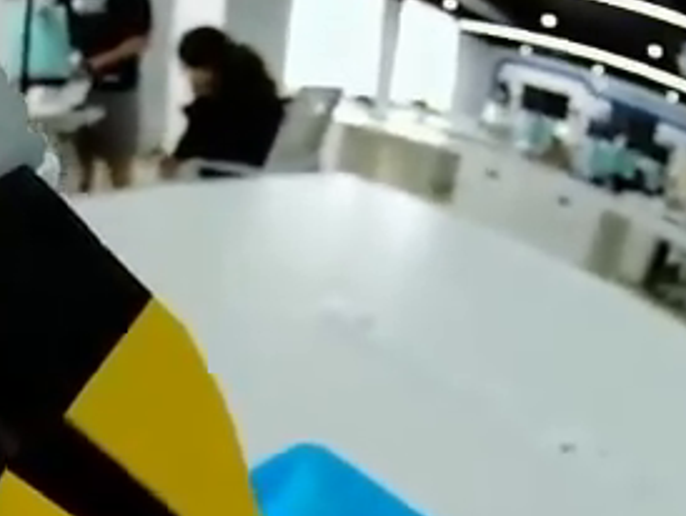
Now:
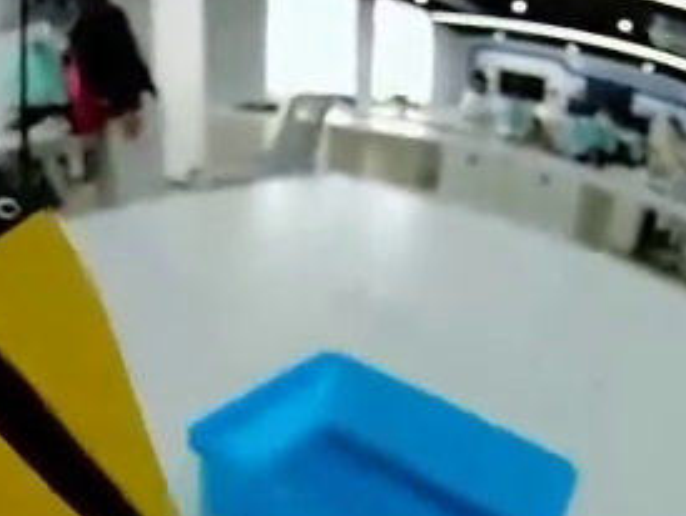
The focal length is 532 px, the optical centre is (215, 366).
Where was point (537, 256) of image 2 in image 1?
[565, 292]
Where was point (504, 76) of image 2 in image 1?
[527, 91]
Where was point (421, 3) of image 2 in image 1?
[450, 9]
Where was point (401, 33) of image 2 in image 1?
[426, 38]
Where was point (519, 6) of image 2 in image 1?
[549, 20]
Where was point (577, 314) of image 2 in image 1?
[611, 370]
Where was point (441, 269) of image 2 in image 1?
[460, 300]
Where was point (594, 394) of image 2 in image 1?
[633, 484]
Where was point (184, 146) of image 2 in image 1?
hidden
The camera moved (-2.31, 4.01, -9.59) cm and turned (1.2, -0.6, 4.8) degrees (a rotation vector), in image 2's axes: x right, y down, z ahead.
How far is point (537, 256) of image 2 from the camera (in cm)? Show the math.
In image 1: (565, 292)
Lens distortion: too large to triangulate
Depth ≈ 68.3 cm
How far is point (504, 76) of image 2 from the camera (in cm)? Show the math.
In image 1: (527, 91)
Lens distortion: too large to triangulate
Depth ≈ 341.4 cm
